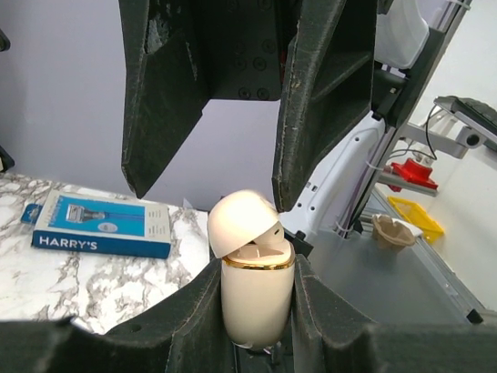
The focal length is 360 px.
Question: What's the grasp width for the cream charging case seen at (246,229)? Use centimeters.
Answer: 2.5 cm

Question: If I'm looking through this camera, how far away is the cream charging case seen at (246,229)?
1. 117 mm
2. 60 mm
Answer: 1

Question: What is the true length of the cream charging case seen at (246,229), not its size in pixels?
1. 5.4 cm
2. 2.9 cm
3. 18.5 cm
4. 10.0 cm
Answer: 1

